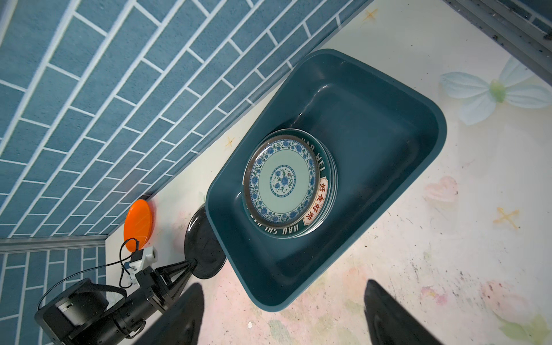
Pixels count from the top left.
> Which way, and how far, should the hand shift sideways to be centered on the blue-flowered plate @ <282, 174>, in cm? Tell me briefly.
It's 0.8 cm to the right.
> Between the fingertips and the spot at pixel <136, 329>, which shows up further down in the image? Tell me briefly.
The spot at pixel <136, 329> is further down in the image.
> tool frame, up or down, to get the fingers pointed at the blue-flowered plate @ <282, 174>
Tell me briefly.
The gripper should go down.
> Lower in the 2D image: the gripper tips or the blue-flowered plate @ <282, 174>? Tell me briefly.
In the 2D image, the gripper tips appear lower than the blue-flowered plate @ <282, 174>.
